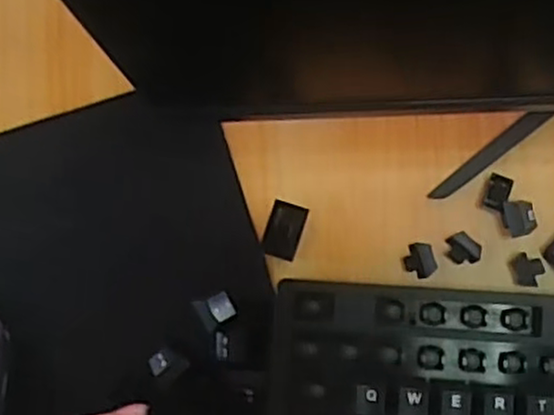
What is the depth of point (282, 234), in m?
0.347
